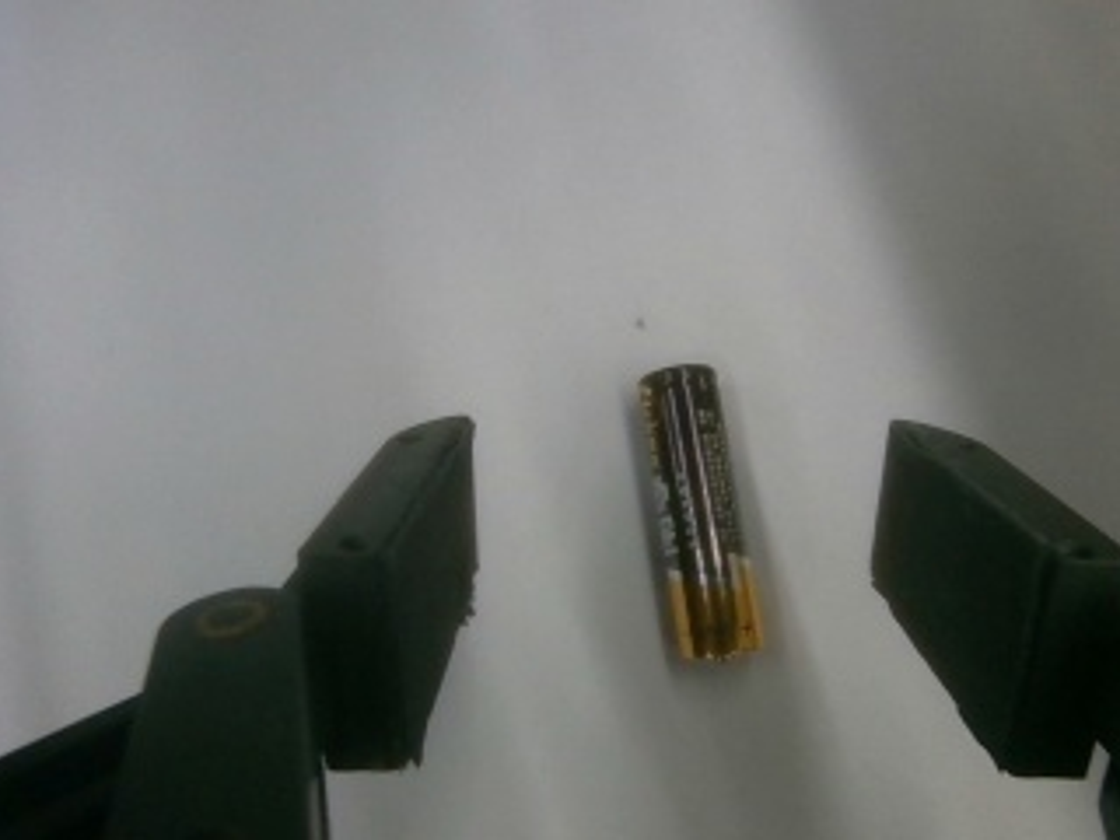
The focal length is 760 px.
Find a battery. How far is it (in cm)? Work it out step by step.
Location: (698, 512)
Edge pixels: (665, 367), (720, 656)
Size in the image = sqrt((720 - 665)^2 + (656 - 367)^2) = 294 px
Physical size ≈ 4.8 cm
Distance from the camera = focal length * physical size / size in the image = 760 * 4.8 / 294 = 12.4 cm
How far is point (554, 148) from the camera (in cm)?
15.1
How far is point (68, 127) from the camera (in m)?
0.149
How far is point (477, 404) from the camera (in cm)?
14.0
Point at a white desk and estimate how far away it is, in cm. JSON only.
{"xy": [131, 211], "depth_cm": 14.6}
